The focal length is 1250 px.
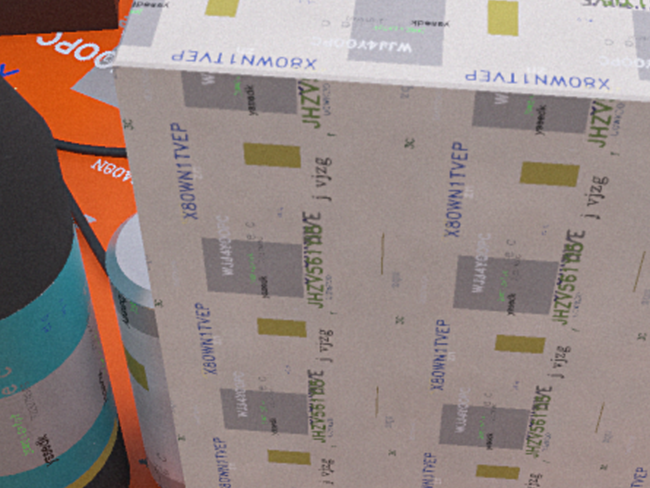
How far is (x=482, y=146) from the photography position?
0.273m

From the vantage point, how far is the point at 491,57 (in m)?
0.267

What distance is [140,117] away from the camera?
277mm

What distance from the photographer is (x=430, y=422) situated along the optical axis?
354 millimetres

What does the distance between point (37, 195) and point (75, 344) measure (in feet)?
0.237

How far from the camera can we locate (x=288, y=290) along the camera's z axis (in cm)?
31.6

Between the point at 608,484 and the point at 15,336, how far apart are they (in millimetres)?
191

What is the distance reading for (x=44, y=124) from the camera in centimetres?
39.8

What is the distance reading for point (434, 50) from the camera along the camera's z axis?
0.269 m

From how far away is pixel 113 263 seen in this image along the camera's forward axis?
1.427ft

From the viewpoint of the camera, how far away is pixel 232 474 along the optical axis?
1.260 feet

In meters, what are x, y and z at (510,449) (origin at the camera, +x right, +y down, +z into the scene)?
(0.054, 0.060, 0.360)

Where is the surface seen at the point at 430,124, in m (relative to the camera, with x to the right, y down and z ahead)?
(0.023, -0.026, 0.270)

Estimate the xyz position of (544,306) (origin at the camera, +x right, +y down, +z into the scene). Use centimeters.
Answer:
(5.5, 1.6, 31.1)
